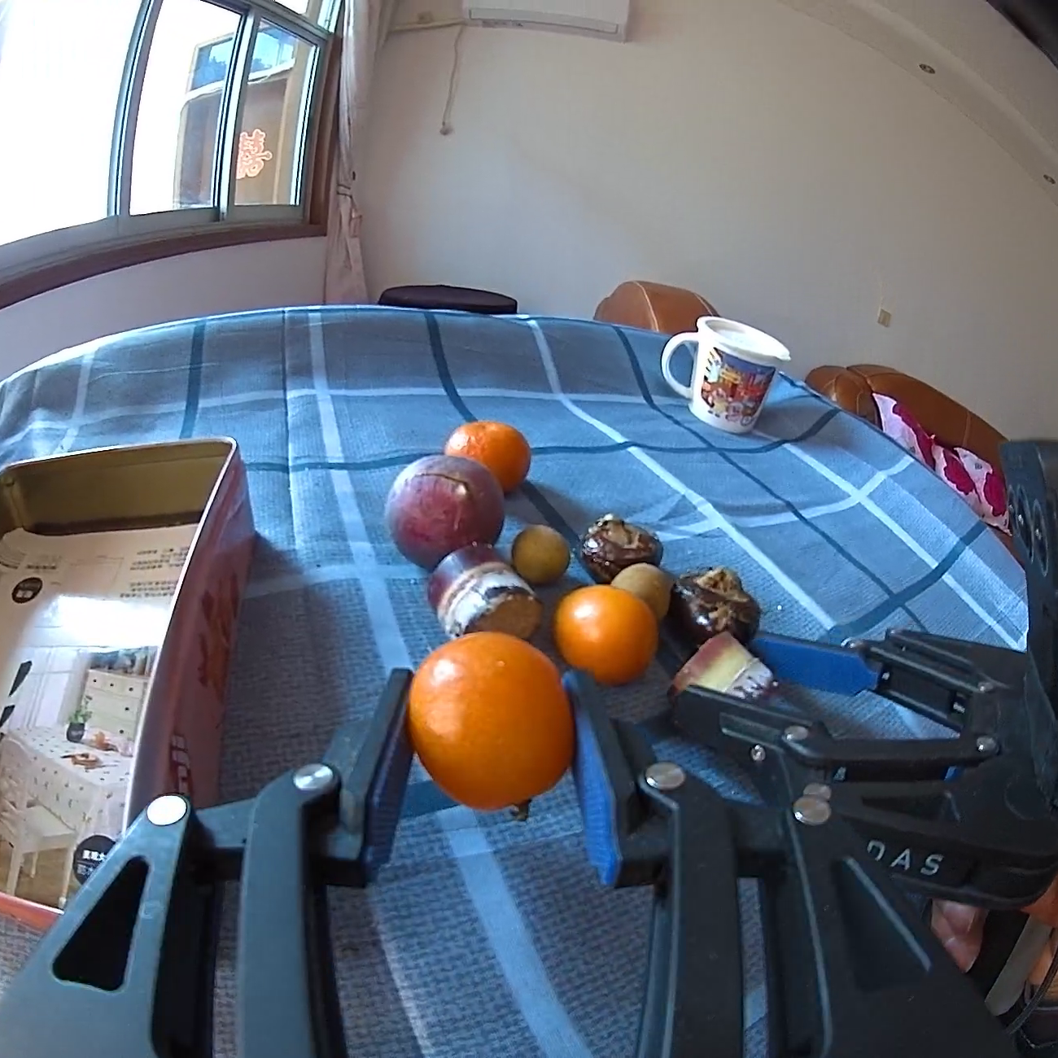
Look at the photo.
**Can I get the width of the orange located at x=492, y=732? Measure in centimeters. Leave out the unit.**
3.3

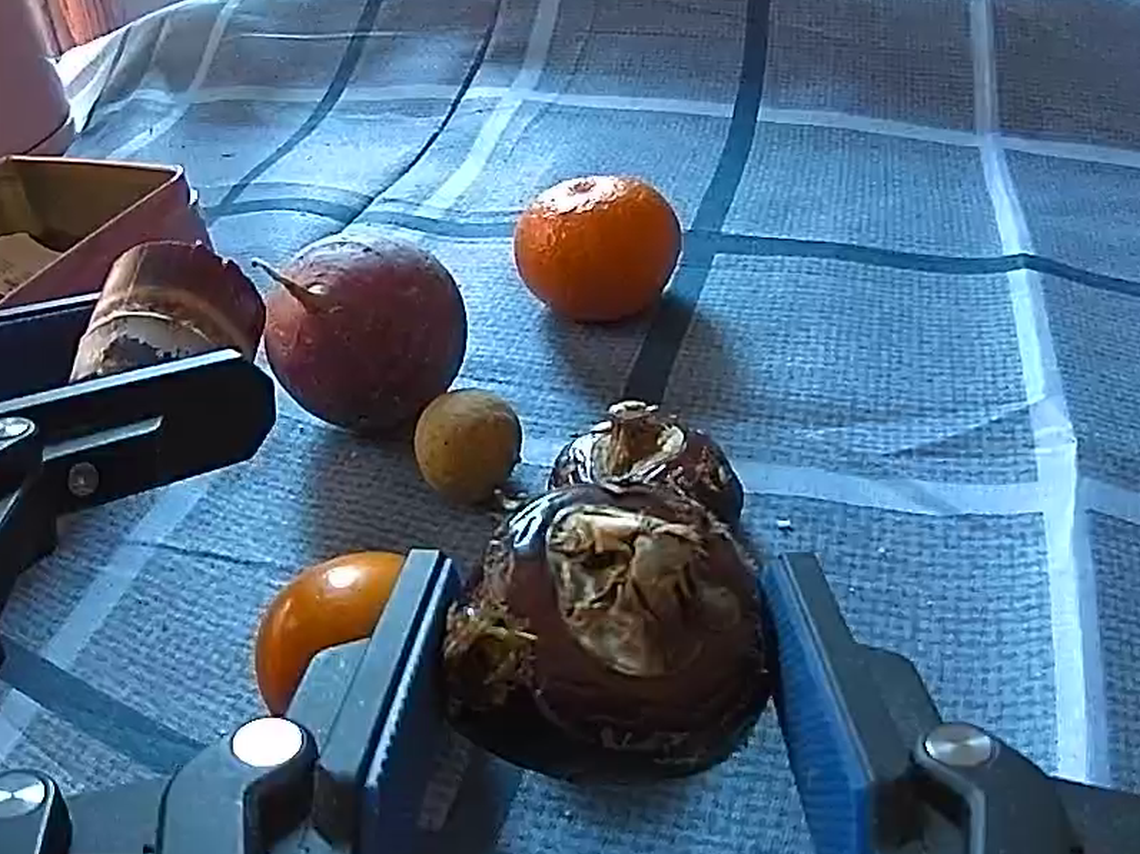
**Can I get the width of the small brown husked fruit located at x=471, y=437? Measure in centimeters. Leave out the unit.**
2.4

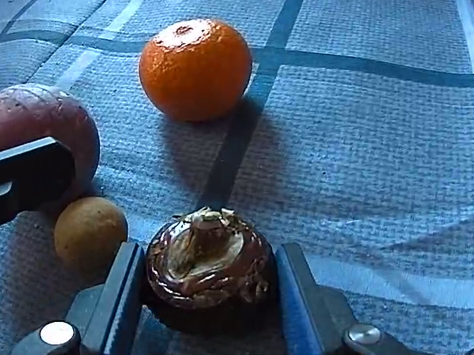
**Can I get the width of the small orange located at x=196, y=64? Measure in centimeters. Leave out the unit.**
4.7

